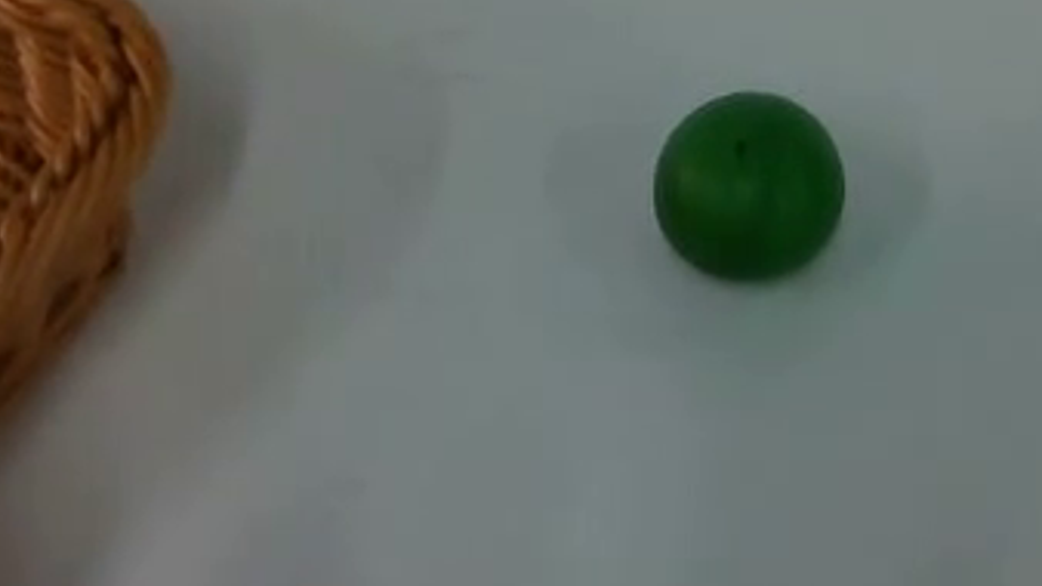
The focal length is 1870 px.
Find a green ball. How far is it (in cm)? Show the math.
Position in the image: (747, 186)
Edges: (655, 188), (843, 188)
Size in pixels = 843 - 655 = 188 px
True size: about 4.3 cm
Distance = focal length * true size / size in pixels = 1870 * 4.3 / 188 = 42.8 cm
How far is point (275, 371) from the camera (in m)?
0.446
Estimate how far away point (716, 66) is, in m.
0.479
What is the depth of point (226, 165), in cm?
47.2
